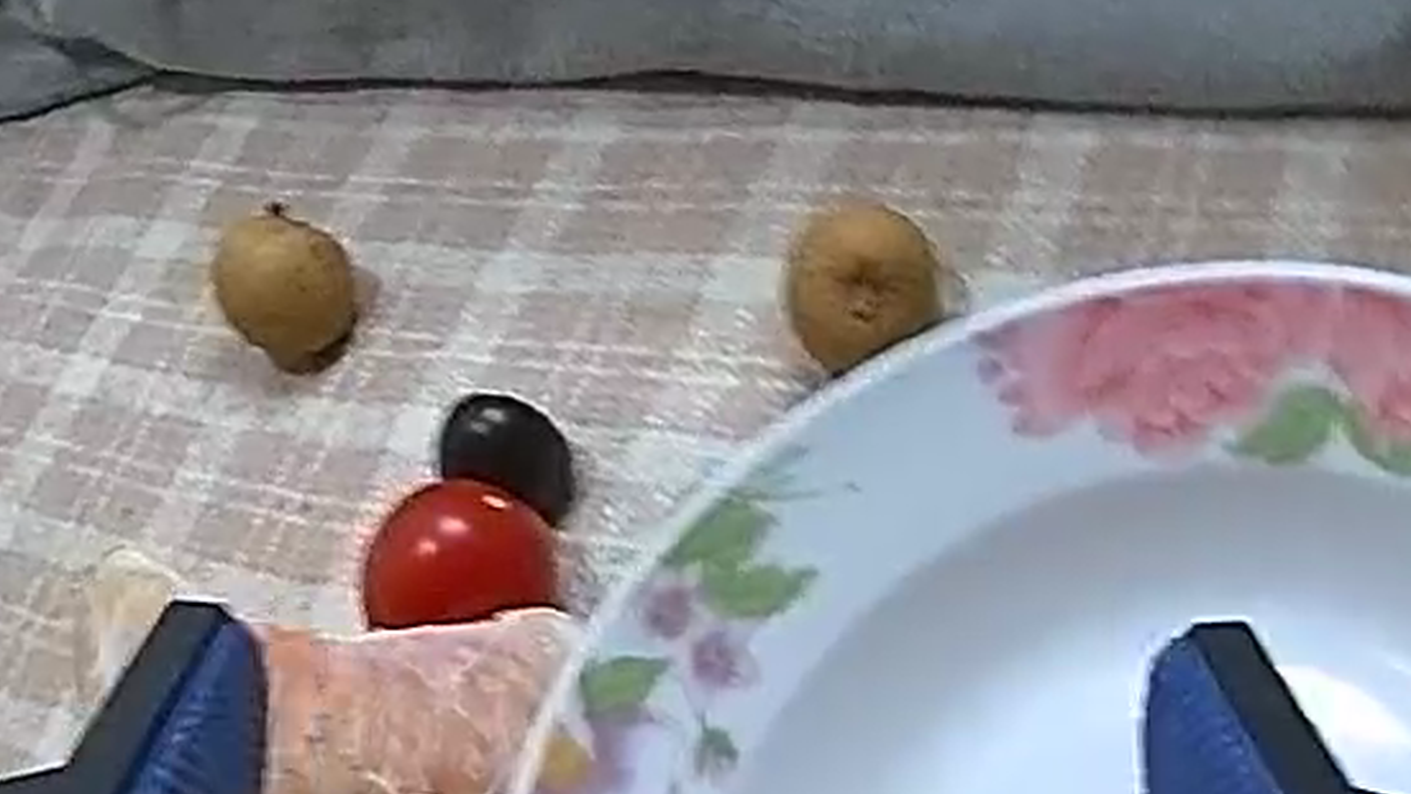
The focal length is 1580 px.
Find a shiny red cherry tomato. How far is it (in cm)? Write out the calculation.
Position in the image: (457, 554)
Edge pixels: (363, 558), (557, 543)
Span in the image = √((557 - 363)² + (558 - 543)²) = 195 px
Actual span ≈ 3.1 cm
Depth = focal length · actual span / span in the image = 1580 · 3.1 / 195 = 25.1 cm
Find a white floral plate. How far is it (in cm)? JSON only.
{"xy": [828, 785], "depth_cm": 20.8}
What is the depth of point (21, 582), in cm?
30.0
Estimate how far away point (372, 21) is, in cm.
34.1
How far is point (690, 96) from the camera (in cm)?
32.2
